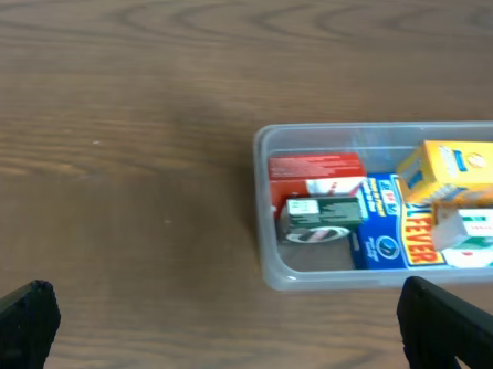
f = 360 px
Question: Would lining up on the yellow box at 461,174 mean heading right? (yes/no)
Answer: yes

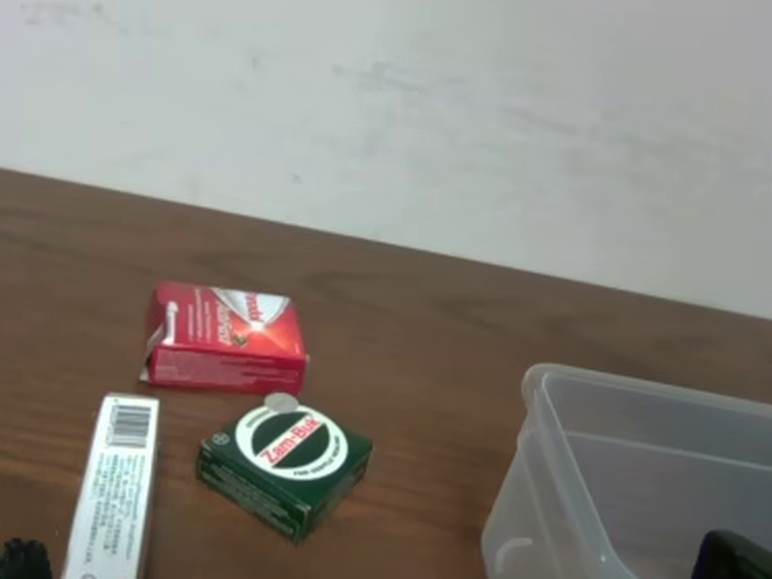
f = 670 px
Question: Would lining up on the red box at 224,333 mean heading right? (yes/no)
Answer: no

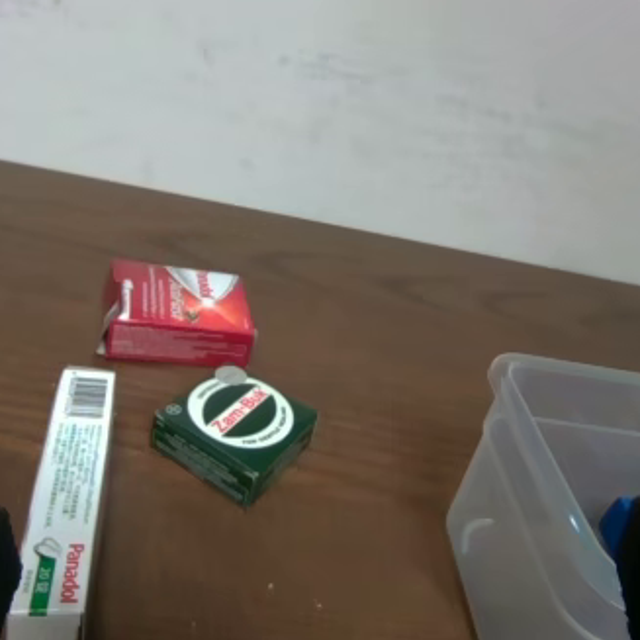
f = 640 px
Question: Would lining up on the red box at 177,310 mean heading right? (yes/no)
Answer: no

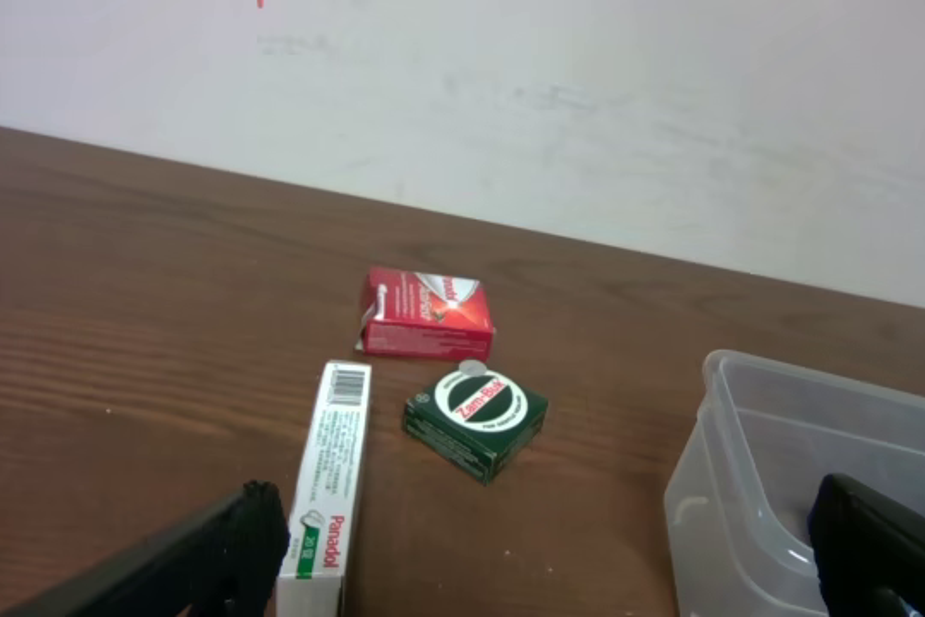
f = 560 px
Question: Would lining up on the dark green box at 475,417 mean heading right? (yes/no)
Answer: no

